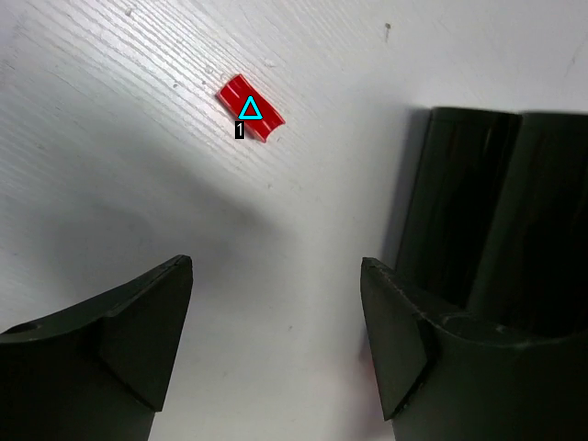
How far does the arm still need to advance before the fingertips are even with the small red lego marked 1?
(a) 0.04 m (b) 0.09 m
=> (b)
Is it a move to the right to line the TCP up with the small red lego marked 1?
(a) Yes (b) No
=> (b)
